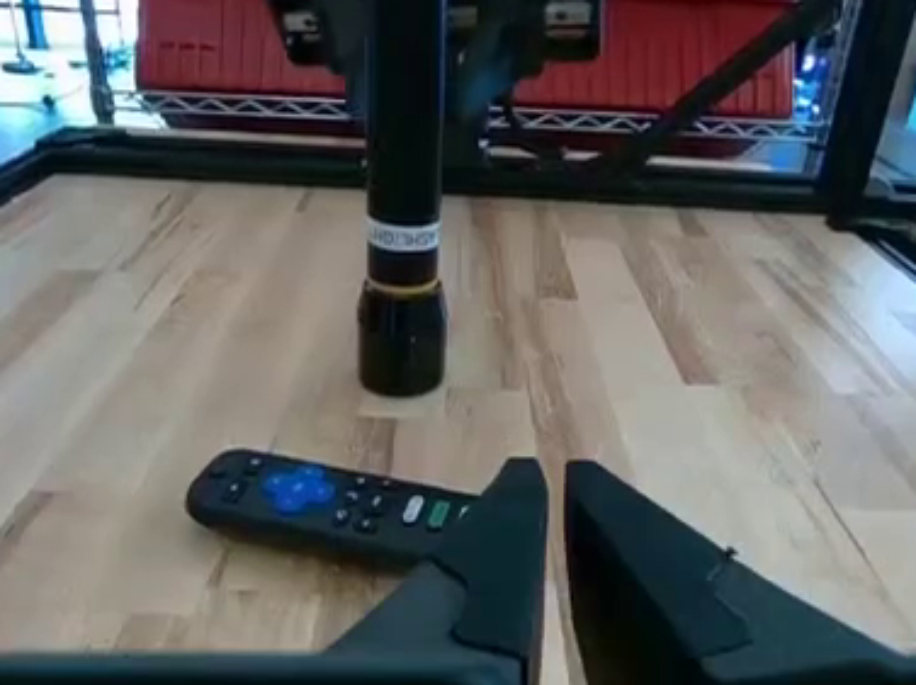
sideways move needed to align with the remote @ 321,504 in centimeters? No need to be exact. Answer: left by 8 centimeters
What is the remaining forward travel for the fingers to reach the remote @ 321,504 in centimeters? No need to be exact. Answer: about 19 centimeters
What vertical correction in the tool frame aligns the tool tip with the remote @ 321,504 in centimeters? No need to be exact. Answer: down by 11 centimeters
